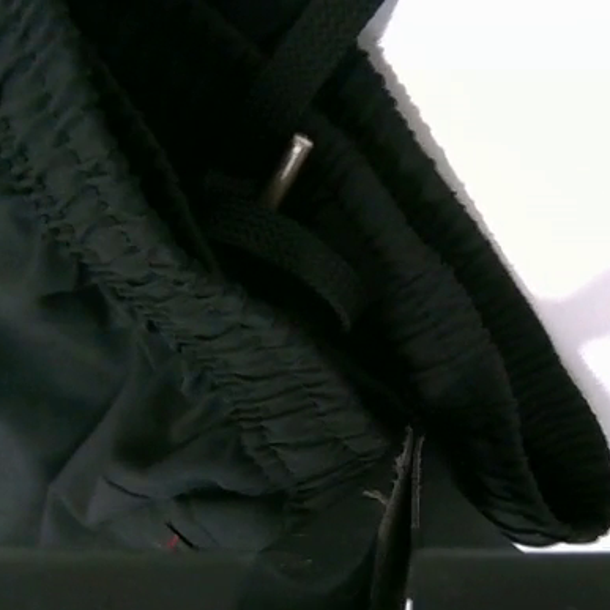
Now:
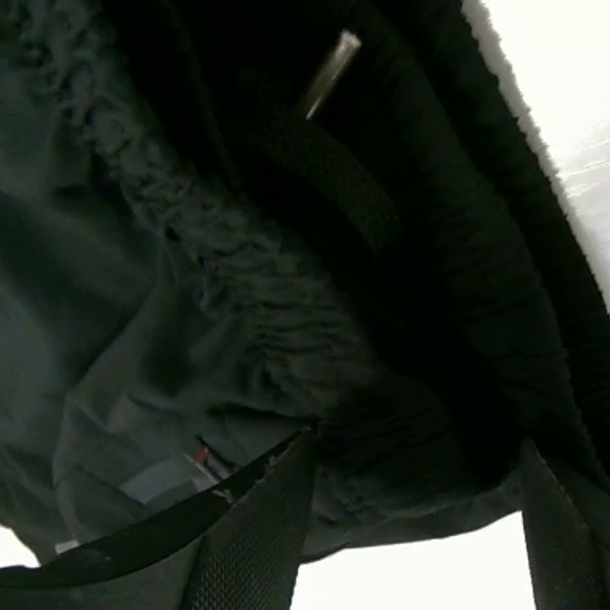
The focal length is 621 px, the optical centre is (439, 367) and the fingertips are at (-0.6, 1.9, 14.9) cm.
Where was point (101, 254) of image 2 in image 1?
[77, 357]
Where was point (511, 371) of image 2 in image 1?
[470, 420]
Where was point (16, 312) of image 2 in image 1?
out of view
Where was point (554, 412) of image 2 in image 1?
[505, 459]
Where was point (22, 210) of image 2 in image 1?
[3, 327]
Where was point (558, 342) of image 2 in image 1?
[509, 393]
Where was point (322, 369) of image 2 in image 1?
[305, 428]
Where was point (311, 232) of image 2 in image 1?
[288, 309]
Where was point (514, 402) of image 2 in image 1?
[473, 450]
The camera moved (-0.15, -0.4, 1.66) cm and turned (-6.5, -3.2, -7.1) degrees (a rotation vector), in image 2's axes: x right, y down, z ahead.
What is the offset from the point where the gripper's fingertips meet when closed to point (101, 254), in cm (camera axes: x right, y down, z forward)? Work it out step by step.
Match in image 1: (77, 357)
Lens distortion: small
With the camera's turn undone = (77, 357) rotated by (6.5, 3.2, 7.1) degrees = (126, 246)
Disparity in x = 126 - 101 = 25 px
Pixels from centre = 126 - 439 = -313 px
Depth = (focal length · move right - pixels from centre · move ahead) / disparity = (621 · (-0.15) - (-313) · 1.66) / 25 = (-93.15 - (-519.58)) / 25 = 426.43 / 25 = 17.1 cm
Right of the camera = (x - centre x) · depth / focal length = (101 - 439) · 17.1 / 621 = -9.3 cm
Down from the camera = (y - centre y) · depth / focal length = (254 - 367) · 17.1 / 621 = -3.1 cm
From the fingertips = (right, down, depth) - fingertips = (-9.3, -3.1, 17.1) - (-0.6, 1.9, 14.9) = (-8.7, -5.0, 2.2) cm
Between the fingers? no
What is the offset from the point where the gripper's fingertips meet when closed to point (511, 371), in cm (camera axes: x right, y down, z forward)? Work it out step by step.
Match in image 1: (470, 420)
Lens distortion: small
With the camera's turn undone = (470, 420) rotated by (6.5, 3.2, 7.1) degrees = (502, 355)
Disparity in y = 355 - 371 = -16 px
Pixels from centre = 355 - 367 = -12 px
Depth = (focal length · move down - pixels from centre · move ahead) / disparity = (621 · (-0.4) - (-12) · 1.66) / (-16) = (-248.4 - (-19.92)) / (-16) = -228.48 / (-16) = 14.3 cm
Right of the camera = (x - centre x) · depth / focal length = (511 - 439) · 14.3 / 621 = 1.7 cm
Down from the camera = (y - centre y) · depth / focal length = (371 - 367) · 14.3 / 621 = 0.1 cm
From the fingertips = (right, down, depth) - fingertips = (1.7, 0.1, 14.3) - (-0.6, 1.9, 14.9) = (2.3, -1.8, -0.6) cm
Between the fingers? maybe
